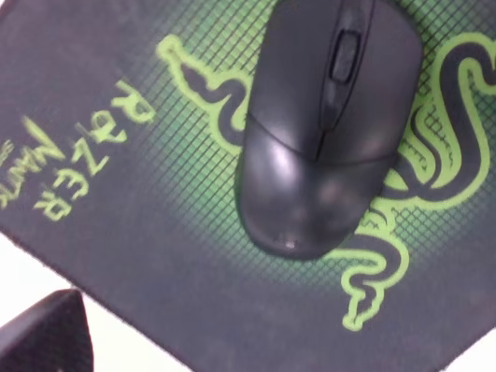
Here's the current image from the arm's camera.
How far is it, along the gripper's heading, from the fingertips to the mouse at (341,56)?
3.7 in

